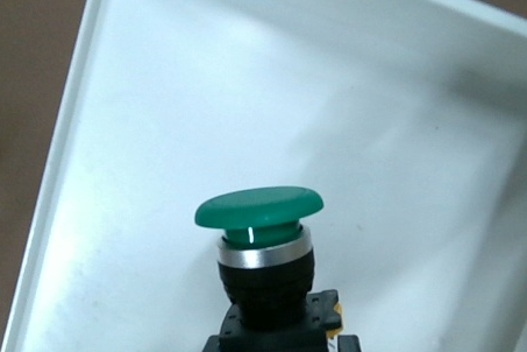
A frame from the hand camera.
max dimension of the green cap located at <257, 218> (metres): 0.035
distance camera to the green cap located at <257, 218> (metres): 0.128
